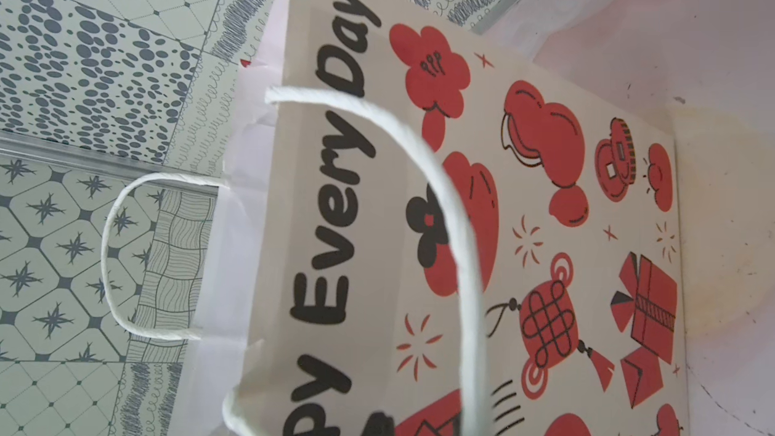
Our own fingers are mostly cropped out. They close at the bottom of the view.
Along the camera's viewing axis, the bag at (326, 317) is 5.0 inches out.
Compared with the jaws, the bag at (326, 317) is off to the left.
